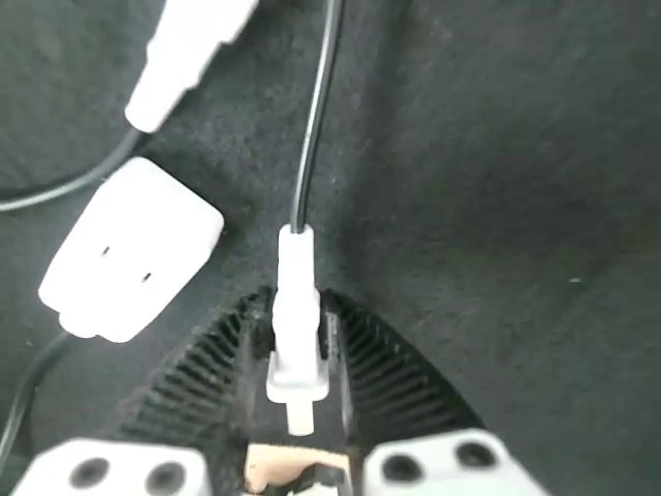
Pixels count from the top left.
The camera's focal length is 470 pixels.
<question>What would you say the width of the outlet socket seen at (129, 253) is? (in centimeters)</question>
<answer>I'd estimate 3.0 cm.</answer>
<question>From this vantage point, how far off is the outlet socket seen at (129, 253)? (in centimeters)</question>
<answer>11.7 cm from the camera.</answer>
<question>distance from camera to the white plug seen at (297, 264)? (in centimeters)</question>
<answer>It's roughly 11.8 cm from the lens.</answer>
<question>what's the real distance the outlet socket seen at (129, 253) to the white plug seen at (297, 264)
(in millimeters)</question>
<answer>About 42 mm.</answer>
